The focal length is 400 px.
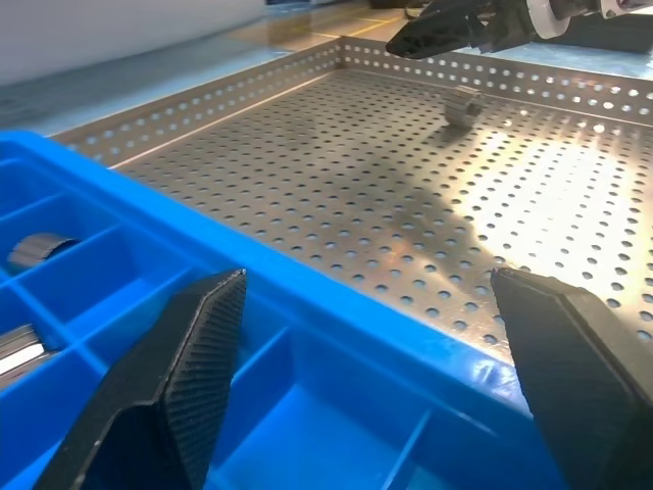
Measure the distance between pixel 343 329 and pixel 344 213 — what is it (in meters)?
0.16

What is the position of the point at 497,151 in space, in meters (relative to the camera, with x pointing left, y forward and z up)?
(-0.151, 0.352, 0.086)

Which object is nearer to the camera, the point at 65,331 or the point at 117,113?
the point at 65,331

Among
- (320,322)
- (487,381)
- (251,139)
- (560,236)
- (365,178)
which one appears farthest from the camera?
(251,139)

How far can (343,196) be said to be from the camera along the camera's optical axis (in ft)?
0.98

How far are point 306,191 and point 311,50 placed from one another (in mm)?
300

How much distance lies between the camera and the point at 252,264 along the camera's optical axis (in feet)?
0.50

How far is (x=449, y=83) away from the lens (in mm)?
482

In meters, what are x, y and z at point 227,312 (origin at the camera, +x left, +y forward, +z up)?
(0.022, 0.087, -0.014)

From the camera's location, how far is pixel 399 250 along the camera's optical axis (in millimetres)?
250

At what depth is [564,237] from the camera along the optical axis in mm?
258

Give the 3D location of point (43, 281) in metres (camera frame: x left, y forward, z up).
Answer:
(0.131, 0.183, -0.015)

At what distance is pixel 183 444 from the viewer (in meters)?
0.06

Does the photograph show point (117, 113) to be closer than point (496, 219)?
No

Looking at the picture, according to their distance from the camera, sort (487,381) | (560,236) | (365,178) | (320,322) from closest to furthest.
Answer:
(487,381), (320,322), (560,236), (365,178)

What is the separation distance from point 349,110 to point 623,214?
0.894ft

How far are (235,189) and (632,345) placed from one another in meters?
0.28

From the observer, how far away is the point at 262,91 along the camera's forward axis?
0.47 metres

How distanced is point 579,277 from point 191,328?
0.765 ft

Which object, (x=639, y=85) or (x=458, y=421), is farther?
(x=639, y=85)

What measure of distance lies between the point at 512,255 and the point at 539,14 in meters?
0.16

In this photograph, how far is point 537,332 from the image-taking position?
0.267 feet

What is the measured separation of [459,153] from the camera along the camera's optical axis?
350 mm
